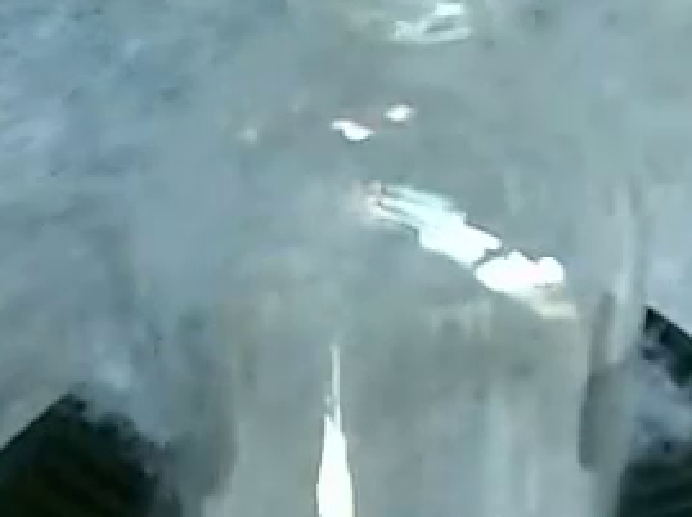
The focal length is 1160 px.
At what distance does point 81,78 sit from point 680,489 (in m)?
0.072

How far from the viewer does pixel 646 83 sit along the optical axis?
4.75 inches

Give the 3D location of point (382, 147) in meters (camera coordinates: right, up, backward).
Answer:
(0.004, 0.012, -0.129)

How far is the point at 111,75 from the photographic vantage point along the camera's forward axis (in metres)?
0.114

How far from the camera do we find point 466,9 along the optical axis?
0.127 metres

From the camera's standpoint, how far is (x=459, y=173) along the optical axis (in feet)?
0.425

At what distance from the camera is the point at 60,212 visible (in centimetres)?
11.9

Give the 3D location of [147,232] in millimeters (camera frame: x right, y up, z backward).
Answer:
(-21, 3, -125)

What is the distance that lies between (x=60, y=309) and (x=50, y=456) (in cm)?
1.6

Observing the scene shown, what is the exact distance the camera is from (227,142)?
0.128 meters

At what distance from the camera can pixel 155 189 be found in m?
0.122

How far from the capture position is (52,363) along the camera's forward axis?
0.411 ft

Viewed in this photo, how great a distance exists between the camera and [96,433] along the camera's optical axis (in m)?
0.129

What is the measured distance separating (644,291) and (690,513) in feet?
0.083

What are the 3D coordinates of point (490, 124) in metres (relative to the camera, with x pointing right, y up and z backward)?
(0.016, 0.015, -0.130)
